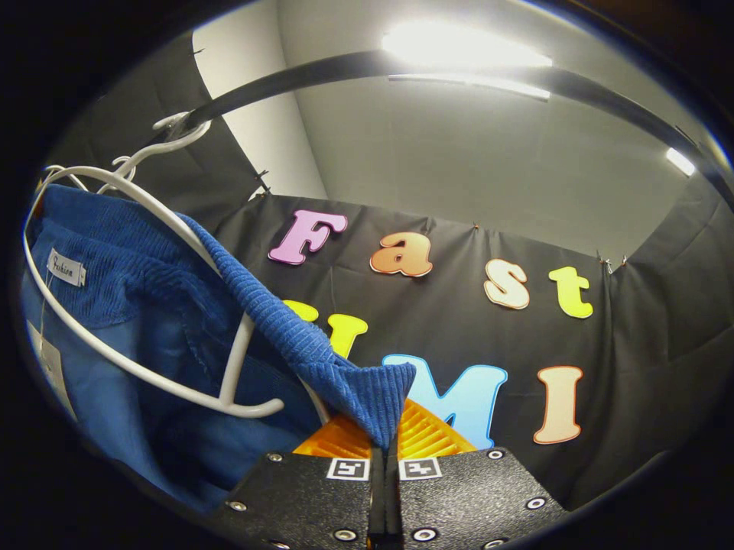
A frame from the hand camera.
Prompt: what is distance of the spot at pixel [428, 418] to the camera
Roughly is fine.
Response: 102 mm.

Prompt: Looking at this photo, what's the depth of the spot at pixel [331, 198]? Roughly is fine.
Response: 2827 mm.

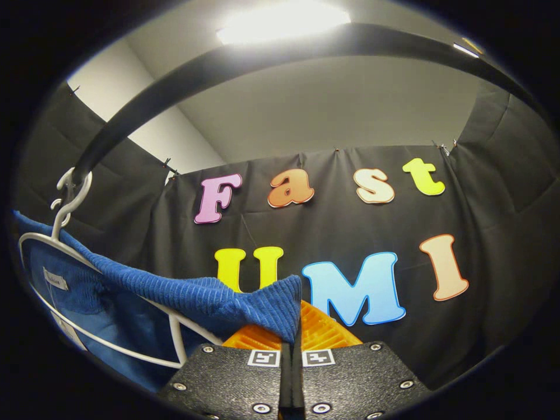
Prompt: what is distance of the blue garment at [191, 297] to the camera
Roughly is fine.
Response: 107 mm.

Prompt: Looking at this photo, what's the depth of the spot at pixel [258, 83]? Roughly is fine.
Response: 1472 mm.

